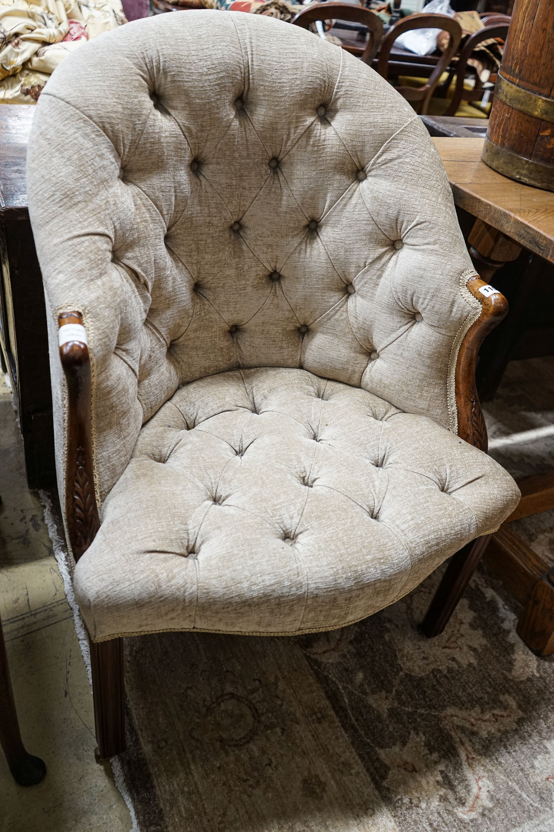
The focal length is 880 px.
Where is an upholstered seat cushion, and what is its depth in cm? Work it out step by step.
Position in the image: (281, 507)
Edges: (81, 557), (497, 464)
Apparent span = √((497 − 81)² + (557 − 464)²) = 426 px
Actual span ≈ 55.6 cm
Depth = focal length × actual span / apparent span = 880 × 55.6 / 426 = 114.9 cm
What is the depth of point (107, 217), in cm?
110.8
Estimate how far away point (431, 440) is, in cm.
128.6
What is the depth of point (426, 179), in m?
1.285
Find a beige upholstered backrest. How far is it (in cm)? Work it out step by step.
Position in the image: (240, 220)
Edges: (34, 127), (469, 320)
Apparent span = √((469 − 34)² + (320 − 127)²) = 476 px
Actual span ≈ 68.1 cm
Depth = focal length × actual span / apparent span = 880 × 68.1 / 476 = 125.9 cm
